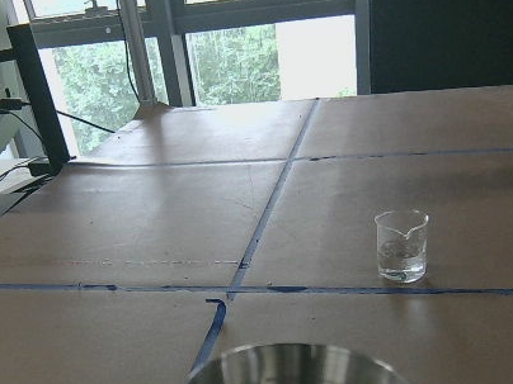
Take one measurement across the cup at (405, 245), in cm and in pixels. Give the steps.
True span ~ 4.5 cm
Opposite edges: (377, 245), (426, 245)
Span in the image = 426 - 377 = 49 px
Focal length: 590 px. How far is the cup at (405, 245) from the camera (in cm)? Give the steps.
Distance = focal length * true span / span in the image = 590 * 4.5 / 49 = 54.2 cm
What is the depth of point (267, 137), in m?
1.06
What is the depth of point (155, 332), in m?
0.55
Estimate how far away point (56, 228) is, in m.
0.80
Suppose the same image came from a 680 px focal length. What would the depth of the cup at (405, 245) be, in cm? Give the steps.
Distance = focal length * true span / span in the image = 680 * 4.5 / 49 = 62.4 cm
